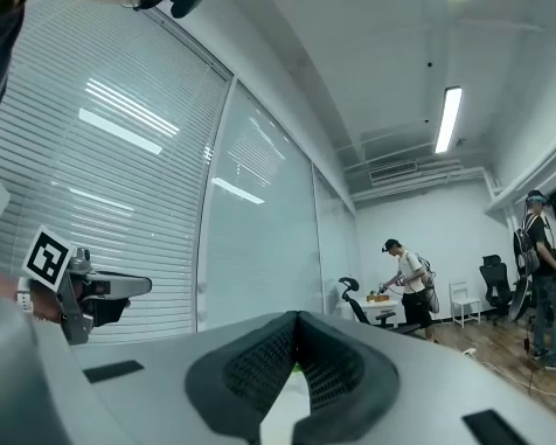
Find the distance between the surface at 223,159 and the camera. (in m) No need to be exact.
0.80 m
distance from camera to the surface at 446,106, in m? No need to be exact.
1.15 m
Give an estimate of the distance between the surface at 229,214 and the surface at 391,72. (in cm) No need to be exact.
236 cm
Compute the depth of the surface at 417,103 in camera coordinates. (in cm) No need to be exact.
169 cm
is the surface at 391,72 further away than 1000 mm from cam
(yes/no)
yes
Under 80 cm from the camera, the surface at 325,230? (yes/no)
no
